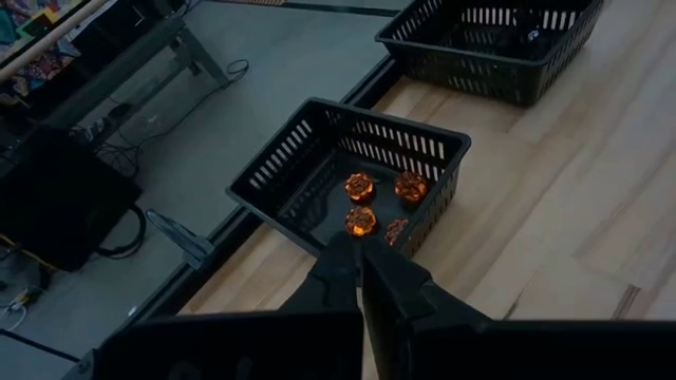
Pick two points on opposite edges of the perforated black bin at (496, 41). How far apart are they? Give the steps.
Real size ≈ 14.6 cm
Edges: (390, 52), (576, 52)
Apparent size = 576 - 390 = 186 px
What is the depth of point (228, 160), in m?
1.867
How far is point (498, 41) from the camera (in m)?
0.318
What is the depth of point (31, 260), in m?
2.051
